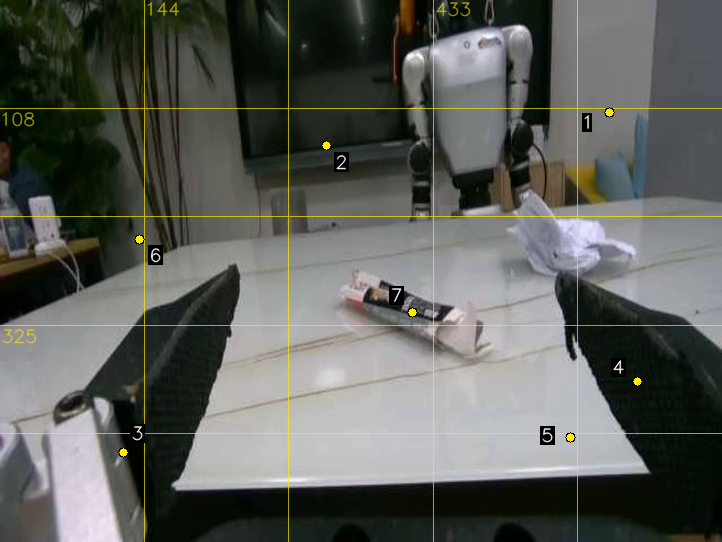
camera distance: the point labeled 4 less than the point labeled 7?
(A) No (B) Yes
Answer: (B) Yes
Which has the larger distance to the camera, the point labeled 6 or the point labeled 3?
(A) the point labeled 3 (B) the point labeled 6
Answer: (B) the point labeled 6
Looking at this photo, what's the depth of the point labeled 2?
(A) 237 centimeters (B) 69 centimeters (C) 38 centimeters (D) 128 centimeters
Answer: (A) 237 centimeters
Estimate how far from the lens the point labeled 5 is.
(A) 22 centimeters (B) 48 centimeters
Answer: (A) 22 centimeters
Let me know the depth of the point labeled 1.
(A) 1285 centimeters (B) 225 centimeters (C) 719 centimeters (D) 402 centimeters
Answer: (B) 225 centimeters
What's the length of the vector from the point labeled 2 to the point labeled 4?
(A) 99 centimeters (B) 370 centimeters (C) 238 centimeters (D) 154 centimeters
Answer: (C) 238 centimeters
